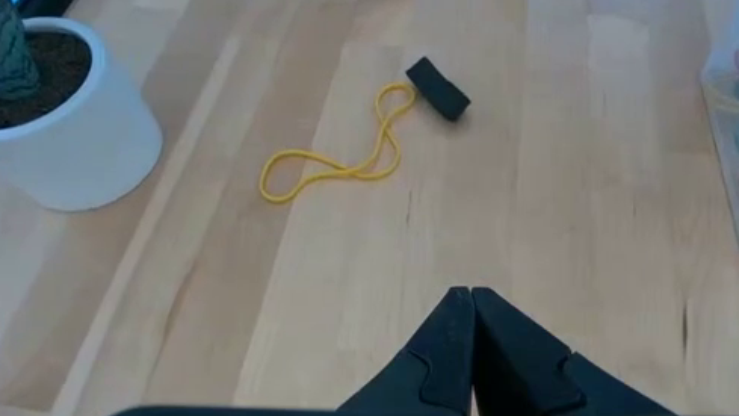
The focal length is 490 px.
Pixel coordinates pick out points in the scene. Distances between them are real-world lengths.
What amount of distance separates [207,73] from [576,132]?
27.3cm

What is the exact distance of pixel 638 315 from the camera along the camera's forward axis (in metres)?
0.26

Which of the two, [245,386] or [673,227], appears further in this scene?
[673,227]

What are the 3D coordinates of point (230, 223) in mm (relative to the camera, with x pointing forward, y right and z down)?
(313, -86, 10)

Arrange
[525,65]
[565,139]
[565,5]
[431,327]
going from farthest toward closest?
[565,5] > [525,65] > [565,139] > [431,327]

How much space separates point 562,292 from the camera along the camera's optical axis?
0.885 ft

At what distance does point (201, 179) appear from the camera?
13.10 inches

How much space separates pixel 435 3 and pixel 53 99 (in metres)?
0.28

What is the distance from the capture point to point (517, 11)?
0.39 meters

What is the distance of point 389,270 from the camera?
0.943 feet

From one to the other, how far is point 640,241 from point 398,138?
16.7 centimetres

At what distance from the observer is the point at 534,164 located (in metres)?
0.32

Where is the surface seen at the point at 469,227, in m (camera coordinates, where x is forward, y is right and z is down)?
(0.297, 0.062, 0.012)

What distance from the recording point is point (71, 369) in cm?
27.5

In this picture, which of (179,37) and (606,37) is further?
(179,37)

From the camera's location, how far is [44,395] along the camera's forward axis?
27.0 centimetres

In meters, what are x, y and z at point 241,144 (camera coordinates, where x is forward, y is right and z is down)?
(0.345, -0.087, -0.043)

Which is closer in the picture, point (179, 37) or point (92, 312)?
point (92, 312)

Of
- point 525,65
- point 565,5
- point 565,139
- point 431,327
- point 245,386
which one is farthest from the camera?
point 565,5

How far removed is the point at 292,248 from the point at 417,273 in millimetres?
77

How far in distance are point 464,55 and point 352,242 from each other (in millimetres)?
176

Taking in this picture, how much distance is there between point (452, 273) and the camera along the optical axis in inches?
11.12

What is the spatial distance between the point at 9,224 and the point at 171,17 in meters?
0.20
